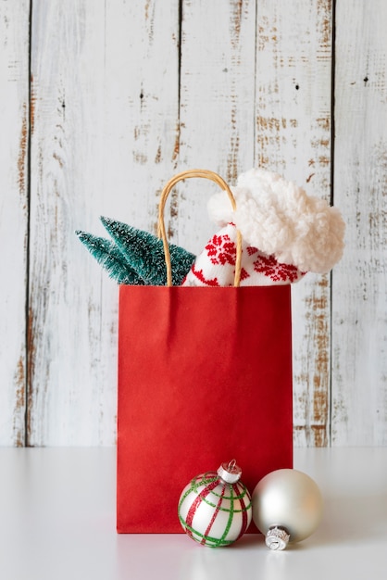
- pixel (179, 454)–the red paper bag at (198, 393) distance: 55mm
- d(the paper bag handle at (162, 223), the silver ornament ball at (286, 507)): 262mm
- lens-to-silver ornament ball distance: 820mm
- the red paper bag z distance from camera: 856mm
